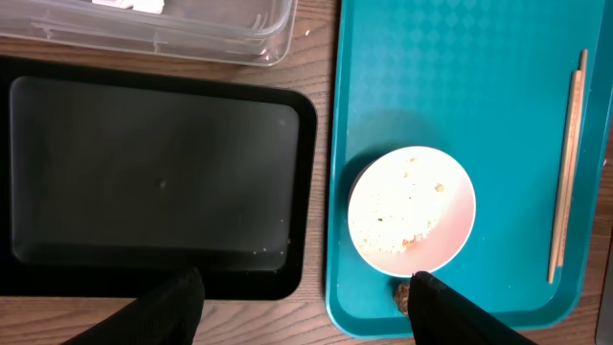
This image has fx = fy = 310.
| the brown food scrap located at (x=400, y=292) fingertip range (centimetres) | 26 |
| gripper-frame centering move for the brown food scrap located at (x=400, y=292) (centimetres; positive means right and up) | 10, -18 |
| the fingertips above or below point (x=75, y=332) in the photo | above |
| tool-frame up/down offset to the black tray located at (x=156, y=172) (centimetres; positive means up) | -5 |
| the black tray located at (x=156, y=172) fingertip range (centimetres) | 24 |
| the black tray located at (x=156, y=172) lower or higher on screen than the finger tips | higher |
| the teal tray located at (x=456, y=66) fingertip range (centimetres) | 30 |
